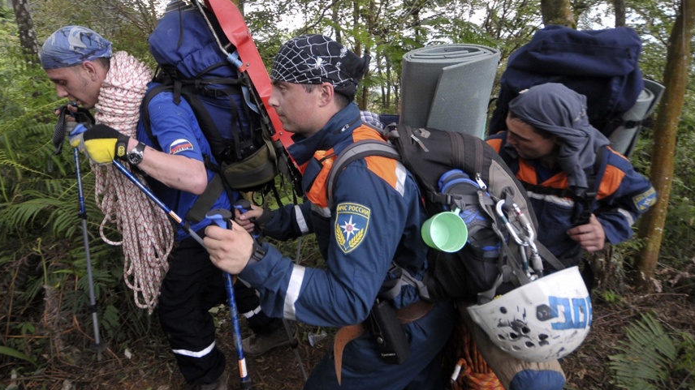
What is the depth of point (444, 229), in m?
1.450
